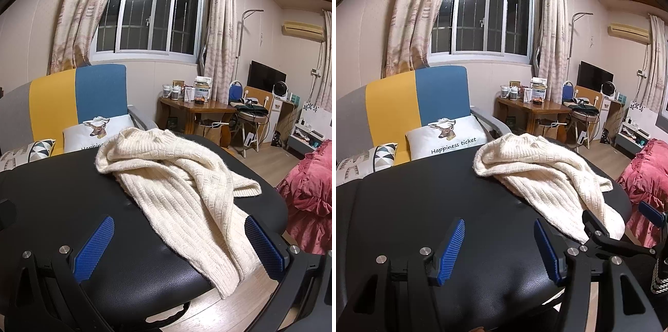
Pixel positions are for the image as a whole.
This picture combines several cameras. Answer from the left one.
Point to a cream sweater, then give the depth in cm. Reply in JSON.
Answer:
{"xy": [181, 194], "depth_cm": 33.1}

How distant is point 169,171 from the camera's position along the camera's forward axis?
34.4 cm

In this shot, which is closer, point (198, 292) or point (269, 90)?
point (198, 292)

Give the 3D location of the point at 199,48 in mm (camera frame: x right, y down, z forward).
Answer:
(344, -1329, 1386)

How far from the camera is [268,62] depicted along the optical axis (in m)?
1.623

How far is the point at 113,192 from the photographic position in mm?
383

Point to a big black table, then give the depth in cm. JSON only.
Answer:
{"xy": [52, 204], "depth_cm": 32.8}

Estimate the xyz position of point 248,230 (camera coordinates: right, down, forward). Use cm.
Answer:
(5.9, 4.6, 9.6)

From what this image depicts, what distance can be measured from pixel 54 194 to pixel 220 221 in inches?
16.75

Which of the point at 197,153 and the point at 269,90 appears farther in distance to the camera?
the point at 269,90

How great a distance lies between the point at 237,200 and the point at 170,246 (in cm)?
21.2

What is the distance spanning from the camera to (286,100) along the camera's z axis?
1.741 m

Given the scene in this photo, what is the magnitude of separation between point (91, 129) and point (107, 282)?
35.30 inches

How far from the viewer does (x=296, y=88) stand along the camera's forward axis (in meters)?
1.631

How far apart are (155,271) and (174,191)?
170 millimetres

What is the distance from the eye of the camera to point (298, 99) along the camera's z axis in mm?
1682

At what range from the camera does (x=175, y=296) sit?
19.1 centimetres

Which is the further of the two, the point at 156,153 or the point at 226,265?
the point at 156,153

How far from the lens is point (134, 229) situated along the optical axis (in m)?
0.295
